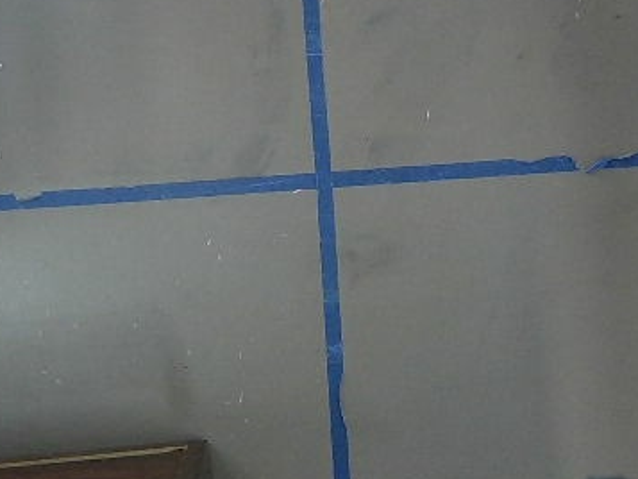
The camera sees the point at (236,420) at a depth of 510 mm.
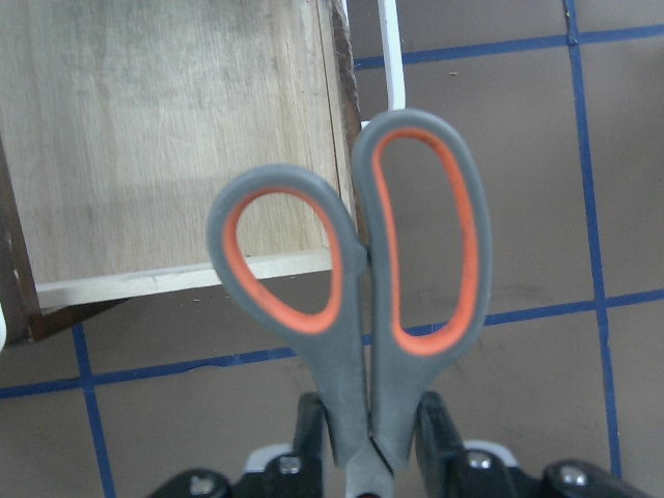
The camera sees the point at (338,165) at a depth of 273 mm.
